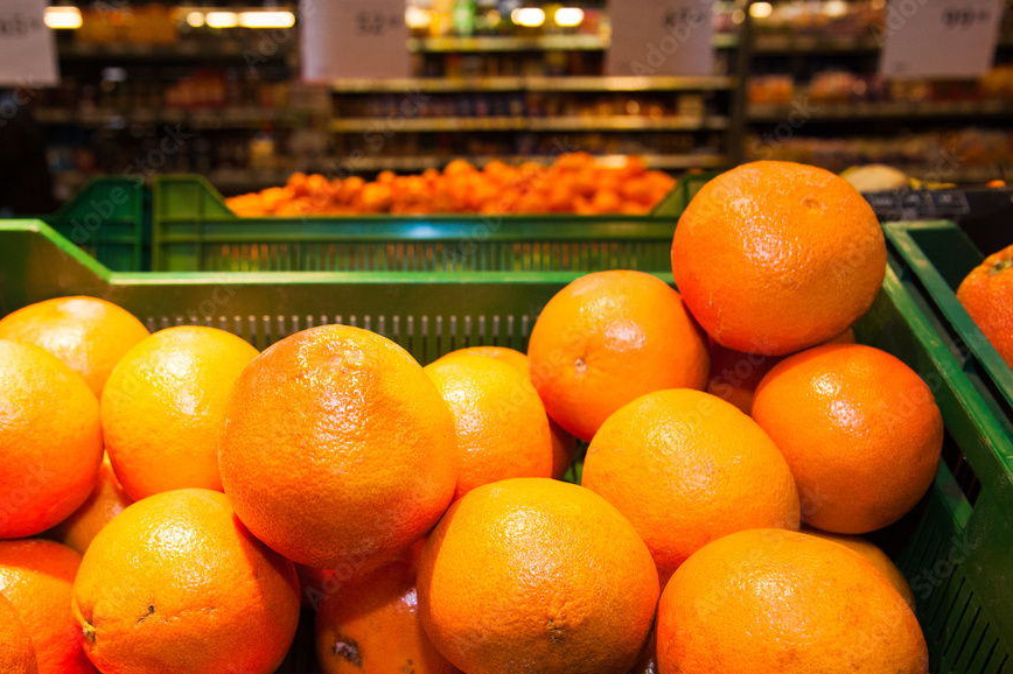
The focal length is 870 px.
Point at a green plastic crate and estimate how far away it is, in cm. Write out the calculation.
Pixel: (403, 236)
Edges: (155, 236), (669, 240)
Span in pixels = √((669 − 155)² + (240 − 236)²) = 514 px
True span ≈ 35.5 cm
Depth = focal length × true span ÷ span in pixels = 870 × 35.5 ÷ 514 = 60.1 cm
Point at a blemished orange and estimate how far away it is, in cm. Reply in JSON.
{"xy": [787, 650], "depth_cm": 26.3}
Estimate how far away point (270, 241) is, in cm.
60.2
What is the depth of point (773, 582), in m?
0.27
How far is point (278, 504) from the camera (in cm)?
28.1
